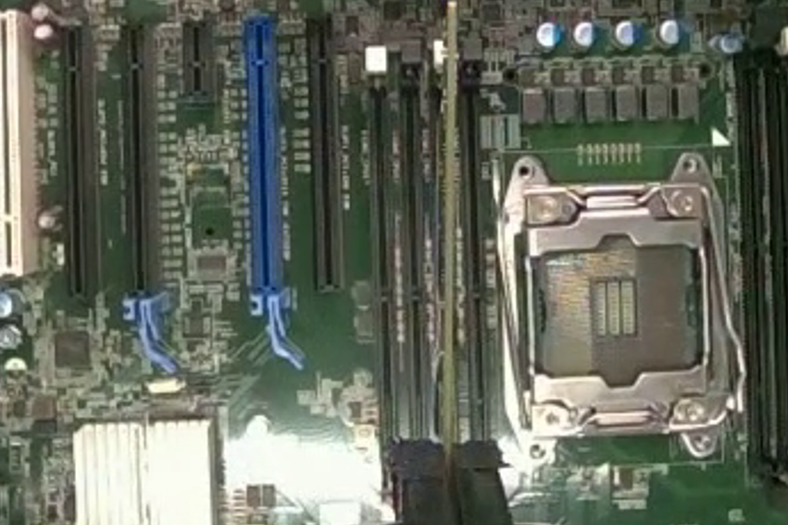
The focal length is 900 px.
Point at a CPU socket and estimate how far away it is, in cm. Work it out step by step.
Position in the image: (620, 332)
Edges: (618, 185), (625, 432)
Apparent size = √((625 - 618)² + (432 - 185)²) = 247 px
Physical size ≈ 8.2 cm
Depth = focal length × physical size / apparent size = 900 × 8.2 / 247 = 29.9 cm
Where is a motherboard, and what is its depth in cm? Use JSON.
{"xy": [325, 181], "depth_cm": 30.0}
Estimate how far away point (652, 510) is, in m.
0.301
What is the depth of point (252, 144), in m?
0.298
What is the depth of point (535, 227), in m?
0.299
